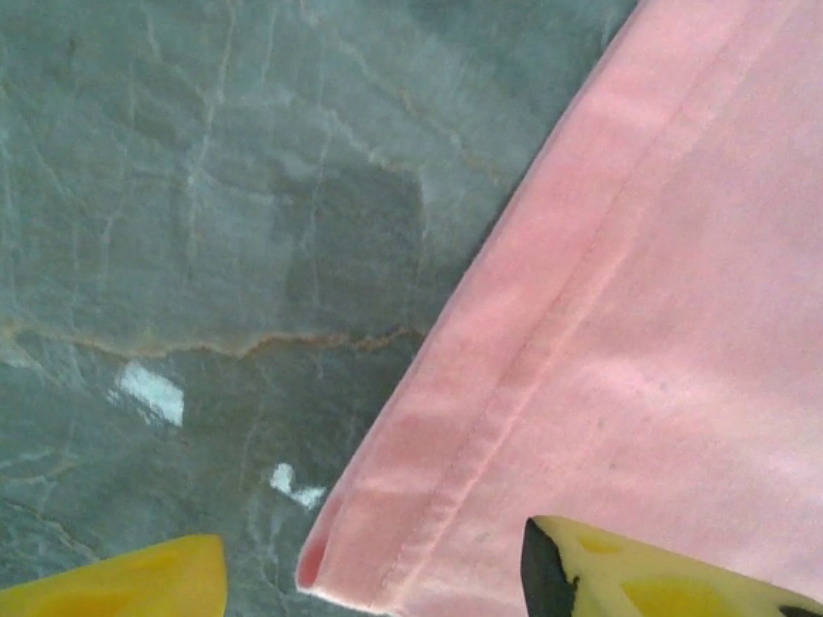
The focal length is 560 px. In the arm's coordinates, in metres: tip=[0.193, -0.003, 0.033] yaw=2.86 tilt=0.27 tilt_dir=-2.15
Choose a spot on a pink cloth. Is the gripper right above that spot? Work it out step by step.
Pink cloth: at (618, 374)
Where the gripper would land: (364, 484)
Error right in the picture ≈ 0.053 m
Error up in the picture ≈ 0.023 m
Picture right, in the arm's axes = (cos(yaw), sin(yaw)) = (cos(2.86), sin(2.86)) = (-0.961, 0.278)
Picture up, in the arm's axes = (-sin(yaw), cos(yaw)) = (-0.278, -0.961)
Move = error right × picture right + error up × picture up = 0.053 × (-0.961, 0.278) + 0.023 × (-0.278, -0.961) = (-0.057, -0.007) m
Goal = tip + move = (0.193, -0.003) + (-0.057, -0.007) = (0.136, -0.010) m
Length of the move = √((-0.057)² + (-0.007)²) = 0.057 m
Lined up (within 0.02 m)? 0.057 ≥ 0.02, so no
